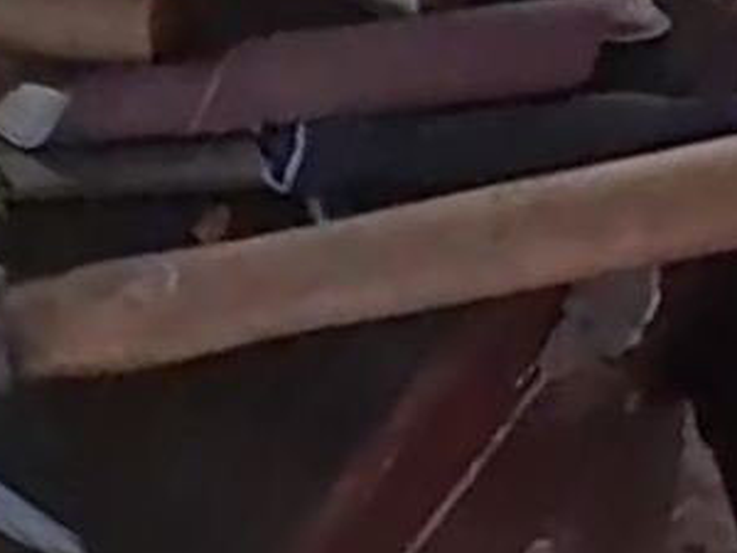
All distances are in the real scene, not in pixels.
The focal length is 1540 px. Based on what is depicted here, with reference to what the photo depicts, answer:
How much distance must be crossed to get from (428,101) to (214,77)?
2.43 inches

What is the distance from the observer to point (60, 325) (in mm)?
405

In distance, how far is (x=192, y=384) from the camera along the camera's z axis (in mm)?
404

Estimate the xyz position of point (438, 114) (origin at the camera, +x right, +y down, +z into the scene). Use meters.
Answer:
(0.020, -0.047, 0.447)

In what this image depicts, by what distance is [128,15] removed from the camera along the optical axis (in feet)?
1.481

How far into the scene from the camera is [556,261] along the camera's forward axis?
1.353 ft

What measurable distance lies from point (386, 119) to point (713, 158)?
0.094m

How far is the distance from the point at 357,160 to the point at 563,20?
2.89 inches

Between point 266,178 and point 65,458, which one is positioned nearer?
point 65,458

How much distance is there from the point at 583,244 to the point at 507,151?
4.4 cm

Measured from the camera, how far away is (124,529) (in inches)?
15.90

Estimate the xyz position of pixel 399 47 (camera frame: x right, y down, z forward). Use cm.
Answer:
(0.9, -6.6, 44.7)

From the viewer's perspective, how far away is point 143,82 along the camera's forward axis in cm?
45.3

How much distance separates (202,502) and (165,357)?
0.130 ft

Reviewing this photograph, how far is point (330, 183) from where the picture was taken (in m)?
0.442

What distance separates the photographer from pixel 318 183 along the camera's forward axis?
0.442 meters

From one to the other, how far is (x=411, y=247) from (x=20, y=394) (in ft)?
0.353

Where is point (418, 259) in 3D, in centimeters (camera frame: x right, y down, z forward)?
(1.4, -0.5, 41.2)

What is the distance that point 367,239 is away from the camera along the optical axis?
413 mm

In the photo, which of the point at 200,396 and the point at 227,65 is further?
the point at 227,65
